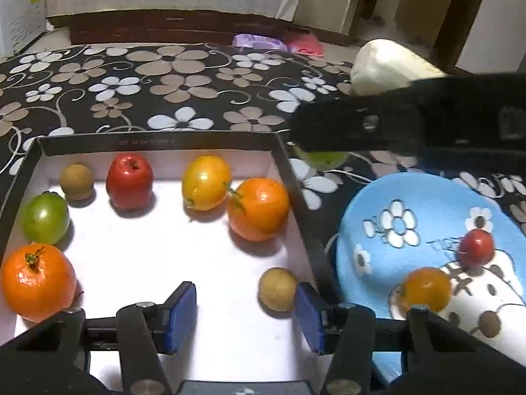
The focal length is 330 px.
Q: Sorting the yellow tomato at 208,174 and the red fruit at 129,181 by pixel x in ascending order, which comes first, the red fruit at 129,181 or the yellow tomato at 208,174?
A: the red fruit
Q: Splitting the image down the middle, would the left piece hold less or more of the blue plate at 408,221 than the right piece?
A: less
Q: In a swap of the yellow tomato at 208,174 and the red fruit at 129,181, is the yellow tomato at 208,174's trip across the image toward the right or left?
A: left
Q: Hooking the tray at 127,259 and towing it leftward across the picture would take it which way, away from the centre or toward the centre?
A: away from the centre
